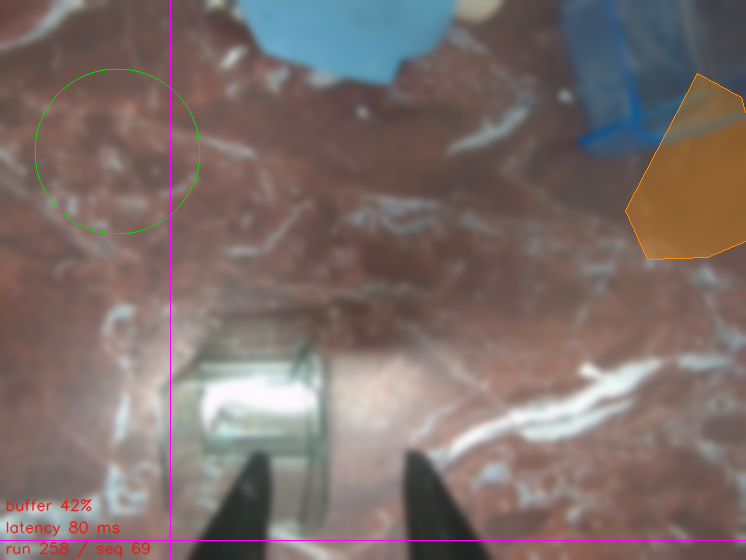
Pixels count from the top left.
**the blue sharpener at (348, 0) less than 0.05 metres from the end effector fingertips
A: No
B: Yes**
A

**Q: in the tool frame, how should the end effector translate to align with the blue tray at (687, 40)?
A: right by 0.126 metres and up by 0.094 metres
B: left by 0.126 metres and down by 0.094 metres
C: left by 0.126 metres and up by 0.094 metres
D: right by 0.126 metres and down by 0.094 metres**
A

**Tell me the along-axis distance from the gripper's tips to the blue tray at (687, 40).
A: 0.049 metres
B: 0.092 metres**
B

